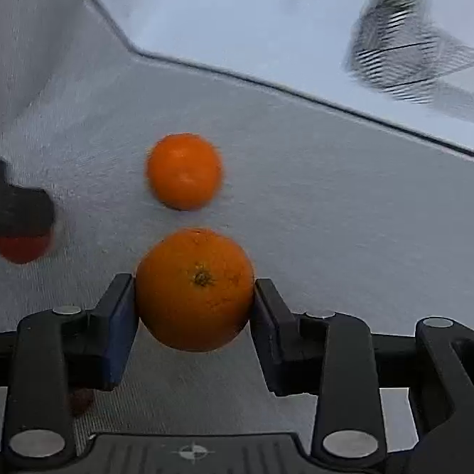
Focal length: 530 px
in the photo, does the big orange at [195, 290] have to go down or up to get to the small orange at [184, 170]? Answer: up
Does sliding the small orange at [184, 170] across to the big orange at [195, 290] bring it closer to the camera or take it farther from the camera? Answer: closer
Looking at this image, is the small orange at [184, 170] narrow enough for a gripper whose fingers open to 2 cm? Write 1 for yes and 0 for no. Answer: 0
